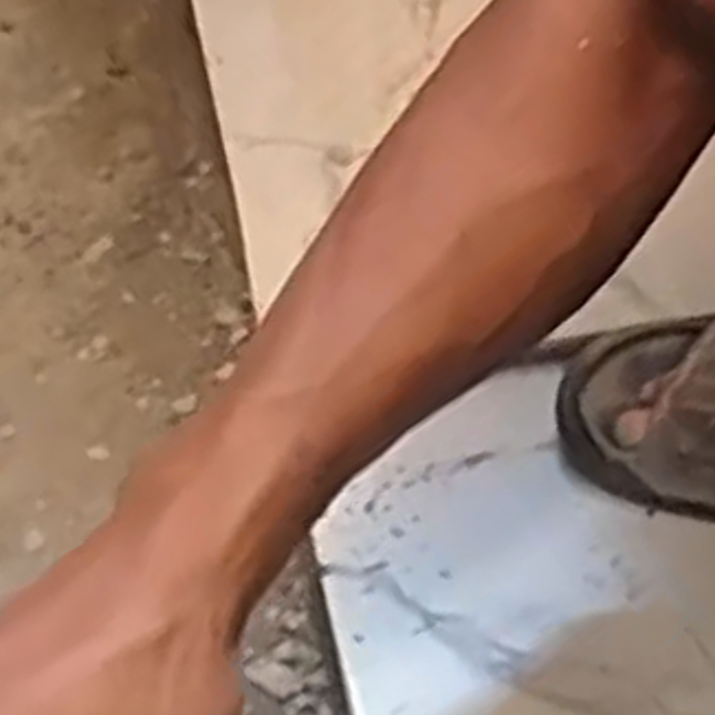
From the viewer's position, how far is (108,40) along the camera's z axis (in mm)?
931

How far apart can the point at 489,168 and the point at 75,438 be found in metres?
0.37

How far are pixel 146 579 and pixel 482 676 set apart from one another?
27.2 centimetres

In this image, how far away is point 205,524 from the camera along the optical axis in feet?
1.14

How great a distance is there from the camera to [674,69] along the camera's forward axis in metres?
0.41

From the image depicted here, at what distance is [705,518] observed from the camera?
2.061ft

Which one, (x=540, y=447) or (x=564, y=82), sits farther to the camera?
(x=540, y=447)

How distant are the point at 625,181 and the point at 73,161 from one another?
1.689 feet

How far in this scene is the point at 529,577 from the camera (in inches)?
23.98

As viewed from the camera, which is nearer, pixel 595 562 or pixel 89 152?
pixel 595 562

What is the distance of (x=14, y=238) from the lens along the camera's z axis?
79.2 centimetres

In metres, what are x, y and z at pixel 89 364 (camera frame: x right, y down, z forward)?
(-0.143, 0.003, 0.727)

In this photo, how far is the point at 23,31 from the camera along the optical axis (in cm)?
93.2

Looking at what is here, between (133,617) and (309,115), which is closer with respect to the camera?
(133,617)

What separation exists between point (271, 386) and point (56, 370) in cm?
38.6

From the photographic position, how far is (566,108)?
1.275 feet

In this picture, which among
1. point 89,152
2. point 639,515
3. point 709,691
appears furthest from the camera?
point 89,152

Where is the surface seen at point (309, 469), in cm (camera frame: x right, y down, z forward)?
(-1.3, 3.0, 36.0)

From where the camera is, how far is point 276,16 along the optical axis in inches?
33.38

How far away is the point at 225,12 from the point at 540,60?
1.605 ft

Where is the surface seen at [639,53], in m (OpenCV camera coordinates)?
(0.084, -0.090, 0.396)

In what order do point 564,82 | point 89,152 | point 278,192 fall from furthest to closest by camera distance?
point 89,152 → point 278,192 → point 564,82

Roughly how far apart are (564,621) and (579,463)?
8.5 centimetres
